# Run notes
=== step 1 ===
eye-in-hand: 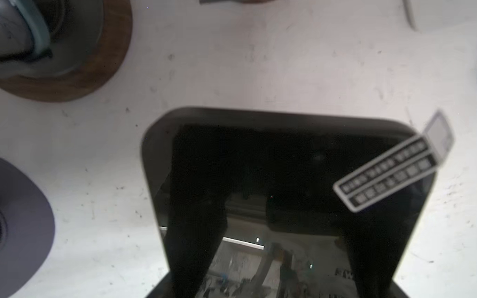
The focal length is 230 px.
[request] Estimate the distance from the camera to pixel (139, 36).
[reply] 15.5 centimeters
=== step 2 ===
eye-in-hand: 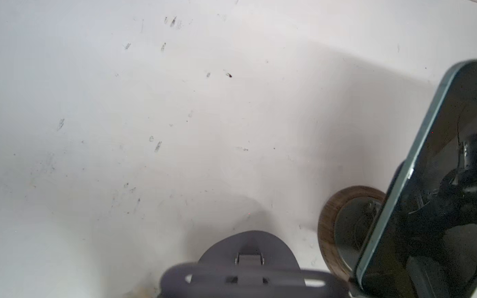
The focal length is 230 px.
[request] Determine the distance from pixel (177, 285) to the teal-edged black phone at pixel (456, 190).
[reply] 16.0 centimeters
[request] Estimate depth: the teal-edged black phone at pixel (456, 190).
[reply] 12.7 centimeters
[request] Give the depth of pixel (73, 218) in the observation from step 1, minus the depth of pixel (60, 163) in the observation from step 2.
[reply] -6.3 centimeters
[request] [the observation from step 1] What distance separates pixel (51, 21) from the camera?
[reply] 14.4 centimeters
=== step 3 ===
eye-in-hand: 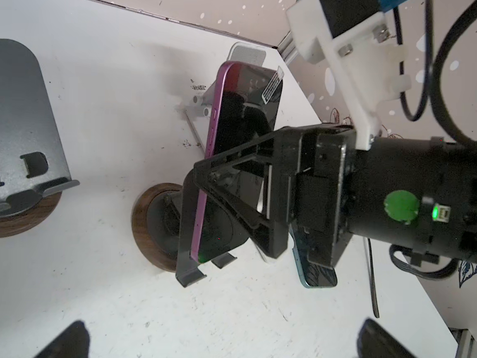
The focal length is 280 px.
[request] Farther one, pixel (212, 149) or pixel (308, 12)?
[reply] pixel (212, 149)
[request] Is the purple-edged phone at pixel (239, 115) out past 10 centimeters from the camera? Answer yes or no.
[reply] yes
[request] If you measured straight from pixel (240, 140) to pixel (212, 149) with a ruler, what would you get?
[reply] 2.9 centimeters
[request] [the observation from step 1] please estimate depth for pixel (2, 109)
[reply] 16.3 centimeters
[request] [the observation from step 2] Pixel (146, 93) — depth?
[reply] 25.8 centimeters
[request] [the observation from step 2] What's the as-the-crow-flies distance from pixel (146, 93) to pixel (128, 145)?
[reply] 5.8 centimeters
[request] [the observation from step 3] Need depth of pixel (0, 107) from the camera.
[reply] 17.0 centimeters
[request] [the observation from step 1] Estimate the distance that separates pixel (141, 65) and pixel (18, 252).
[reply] 13.0 centimeters
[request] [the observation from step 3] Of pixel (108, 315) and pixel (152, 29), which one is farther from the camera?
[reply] pixel (152, 29)
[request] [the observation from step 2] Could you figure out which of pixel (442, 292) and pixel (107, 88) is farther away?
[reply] pixel (107, 88)
